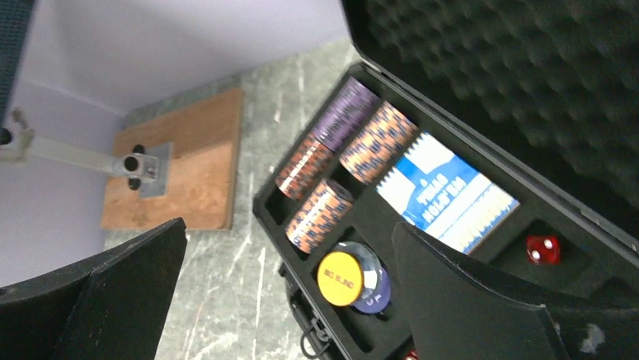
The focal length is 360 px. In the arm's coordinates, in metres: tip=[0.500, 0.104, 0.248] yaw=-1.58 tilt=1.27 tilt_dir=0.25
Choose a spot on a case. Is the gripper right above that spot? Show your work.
Case: at (507, 64)
Where the gripper would land: (440, 258)
Error right in the picture ≈ 0.075 m
Error up in the picture ≈ 0.115 m
Picture right, in the arm's axes = (cos(yaw), sin(yaw)) = (cos(-1.58), sin(-1.58)) = (-0.009, -1.000)
Picture up, in the arm's axes = (-sin(yaw), cos(yaw)) = (1.000, -0.009)
Move = error right × picture right + error up × picture up = 0.075 × (-0.009, -1.000) + 0.115 × (1.000, -0.009) = (0.114, -0.076) m
Goal = tip + move = (0.500, 0.104) + (0.114, -0.076) = (0.614, 0.028) m
Distance to move = √(0.114² + (-0.076)²) = 0.137 m
Lined up (within 0.02 m)? 0.137 ≥ 0.02, so no
